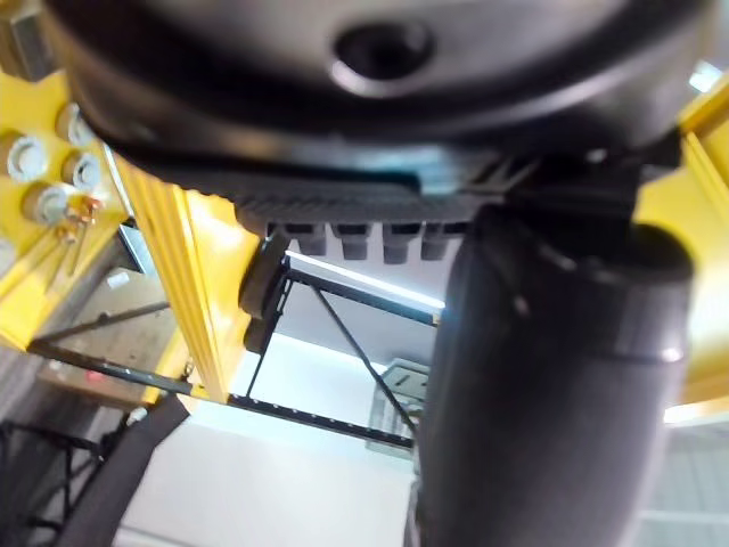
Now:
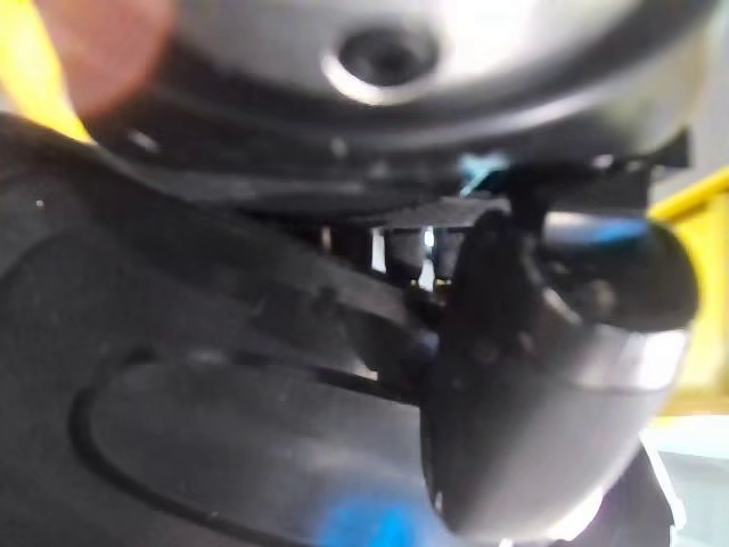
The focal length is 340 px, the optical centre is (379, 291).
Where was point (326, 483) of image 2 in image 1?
out of view
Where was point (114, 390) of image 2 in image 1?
out of view
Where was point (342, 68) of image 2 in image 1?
moved
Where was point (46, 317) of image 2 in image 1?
out of view
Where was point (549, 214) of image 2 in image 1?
moved
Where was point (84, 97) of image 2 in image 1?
moved
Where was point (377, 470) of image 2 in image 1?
out of view
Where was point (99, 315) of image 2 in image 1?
out of view
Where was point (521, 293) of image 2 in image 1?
moved
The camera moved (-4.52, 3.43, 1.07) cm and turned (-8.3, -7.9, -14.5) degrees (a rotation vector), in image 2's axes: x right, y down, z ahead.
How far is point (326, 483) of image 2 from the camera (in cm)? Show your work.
Same point in image 1: out of view, so can't triangulate
Depth by eye ≈ 7.6 cm
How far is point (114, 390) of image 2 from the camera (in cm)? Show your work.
Same point in image 1: out of view, so can't triangulate
Depth by eye ≈ 6.6 cm
